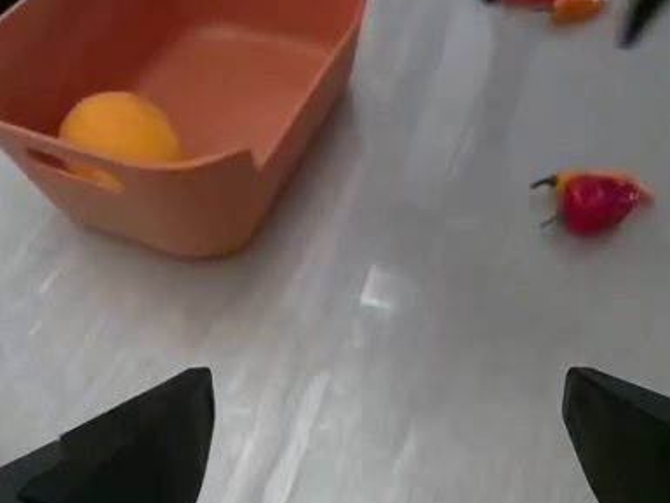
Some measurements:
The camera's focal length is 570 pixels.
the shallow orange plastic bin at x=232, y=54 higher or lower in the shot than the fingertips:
higher
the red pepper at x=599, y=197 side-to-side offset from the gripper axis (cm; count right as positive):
+11.8
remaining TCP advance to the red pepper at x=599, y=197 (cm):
18.4
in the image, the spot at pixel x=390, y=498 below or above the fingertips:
below
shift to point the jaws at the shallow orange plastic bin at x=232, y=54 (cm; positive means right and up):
[-8.1, +8.3]
